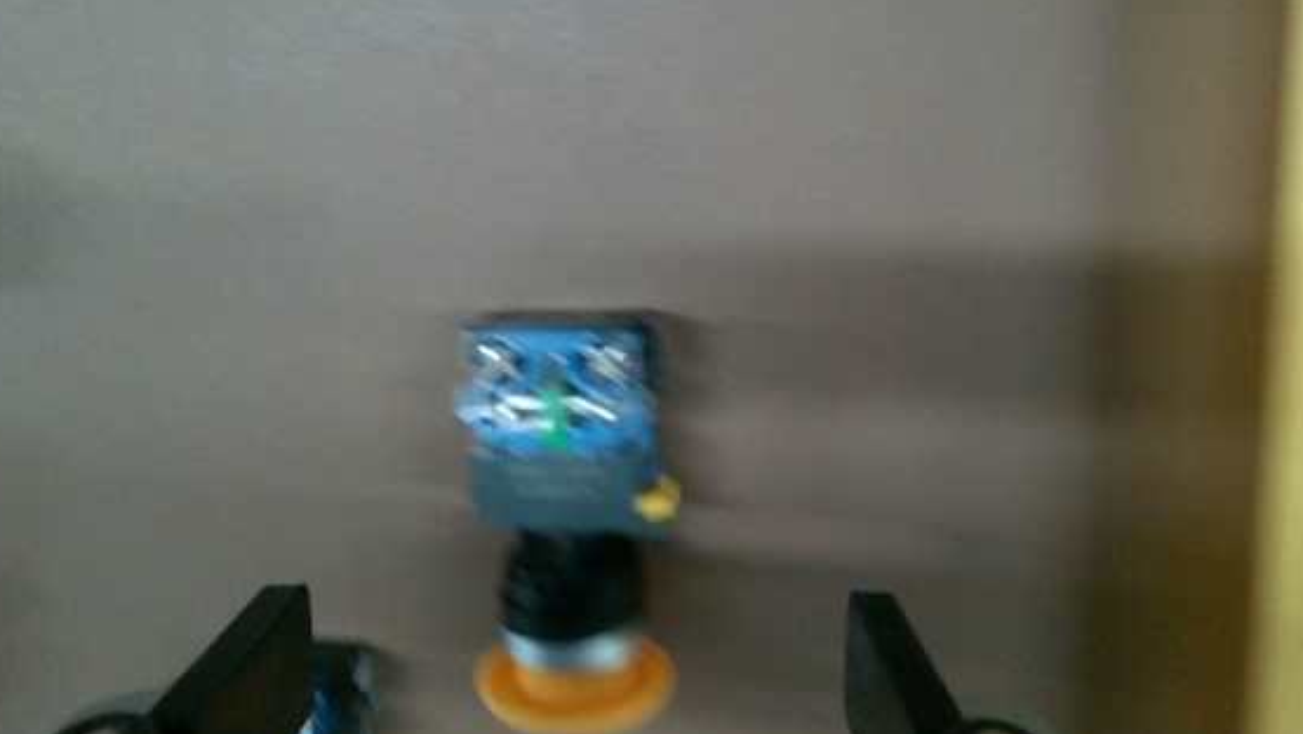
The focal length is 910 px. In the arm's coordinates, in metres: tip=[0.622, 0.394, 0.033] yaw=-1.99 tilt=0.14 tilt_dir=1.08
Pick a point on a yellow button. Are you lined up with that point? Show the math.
Yellow button: pixel (659, 502)
Going straight down, the gripper lands at: (599, 585)
Error right in the image ≈ 0.011 m
Error up in the image ≈ 0.017 m
Image right, in the arm's axes = (cos(yaw), sin(yaw)) = (cos(-1.99), sin(-1.99)) = (-0.407, -0.913)
Image up, in the arm's axes = (-sin(yaw), cos(yaw)) = (0.913, -0.407)
Move = error right · image right + error up · image up = 0.011 · (-0.407, -0.913) + 0.017 · (0.913, -0.407) = (0.011, -0.017) m
Goal = tip + move = (0.622, 0.394) + (0.011, -0.017) = (0.633, 0.377) m
Distance to move = √(0.011² + (-0.017)²) = 0.02025 m
Lined up (within 0.02 m)? 0.02025 ≥ 0.02, so no
